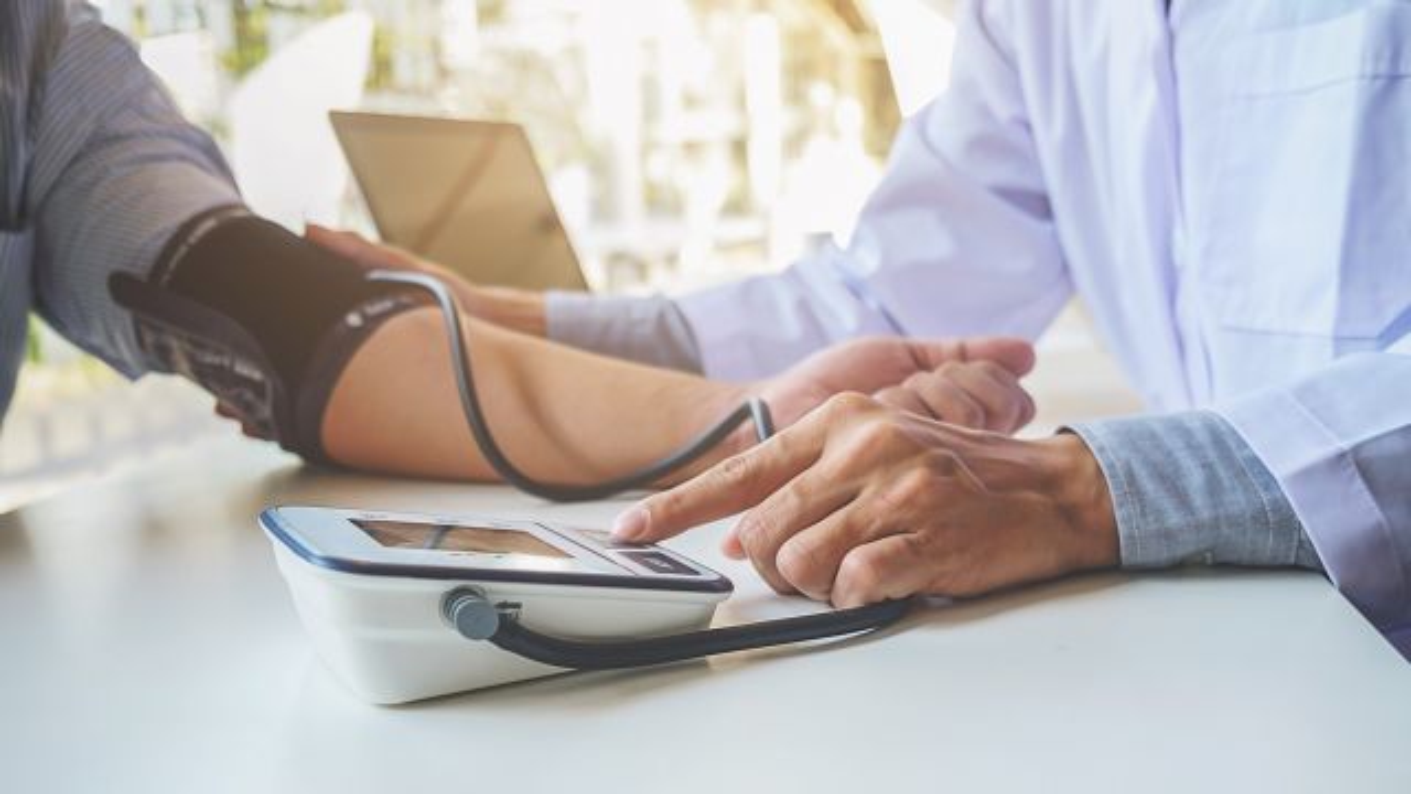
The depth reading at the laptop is 132.0 cm.
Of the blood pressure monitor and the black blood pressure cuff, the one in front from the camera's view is the blood pressure monitor.
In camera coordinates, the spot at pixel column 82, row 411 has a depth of 131.8 cm.
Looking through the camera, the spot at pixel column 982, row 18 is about 119.7 cm away.
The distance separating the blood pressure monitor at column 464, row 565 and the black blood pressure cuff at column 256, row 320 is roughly 33.5 cm.
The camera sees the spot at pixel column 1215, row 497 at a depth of 70.5 cm.
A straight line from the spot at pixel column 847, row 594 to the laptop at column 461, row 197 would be 72.9 cm long.
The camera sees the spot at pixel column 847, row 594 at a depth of 65.7 cm.
